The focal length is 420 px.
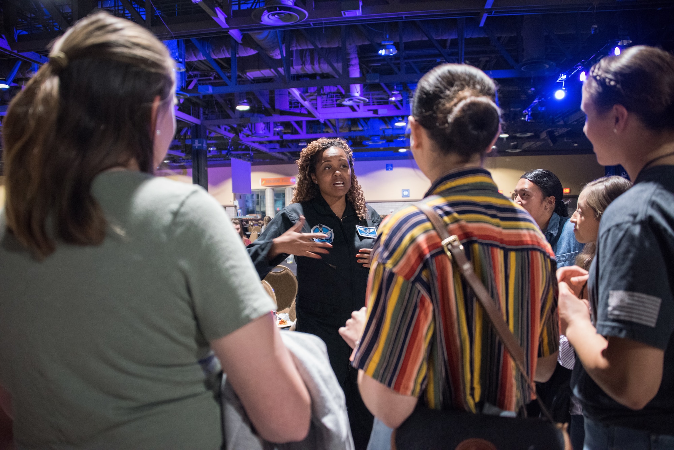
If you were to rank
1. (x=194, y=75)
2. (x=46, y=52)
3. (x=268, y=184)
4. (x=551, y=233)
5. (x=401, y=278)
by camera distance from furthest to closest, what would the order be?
1. (x=268, y=184)
2. (x=194, y=75)
3. (x=46, y=52)
4. (x=551, y=233)
5. (x=401, y=278)

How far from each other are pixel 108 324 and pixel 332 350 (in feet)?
5.83

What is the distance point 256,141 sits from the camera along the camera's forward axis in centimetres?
1463

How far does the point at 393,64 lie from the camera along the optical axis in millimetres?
8320

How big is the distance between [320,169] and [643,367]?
208 centimetres

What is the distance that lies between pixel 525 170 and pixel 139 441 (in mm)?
15720

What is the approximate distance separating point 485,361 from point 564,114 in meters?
11.5

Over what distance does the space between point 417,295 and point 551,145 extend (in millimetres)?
16515

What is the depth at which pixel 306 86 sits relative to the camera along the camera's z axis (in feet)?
26.0

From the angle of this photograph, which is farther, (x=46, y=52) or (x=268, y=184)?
(x=268, y=184)

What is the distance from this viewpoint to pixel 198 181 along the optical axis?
11312 millimetres

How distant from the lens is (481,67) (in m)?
9.05

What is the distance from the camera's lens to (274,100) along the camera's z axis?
432 inches

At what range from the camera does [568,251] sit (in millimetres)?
3113

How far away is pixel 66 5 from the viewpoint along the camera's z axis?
5988 millimetres

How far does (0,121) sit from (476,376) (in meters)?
13.9

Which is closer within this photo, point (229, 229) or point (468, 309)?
point (229, 229)

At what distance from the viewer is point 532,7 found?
506cm

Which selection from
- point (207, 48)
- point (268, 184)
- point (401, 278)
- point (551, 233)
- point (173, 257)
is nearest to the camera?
point (173, 257)

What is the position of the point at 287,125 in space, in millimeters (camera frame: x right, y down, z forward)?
(-1676, -3363, 14047)

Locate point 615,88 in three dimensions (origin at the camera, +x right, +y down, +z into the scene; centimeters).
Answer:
(70, -34, 105)

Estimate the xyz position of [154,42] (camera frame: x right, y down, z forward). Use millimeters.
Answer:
(-352, -350, 801)

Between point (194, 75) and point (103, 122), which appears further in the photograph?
point (194, 75)
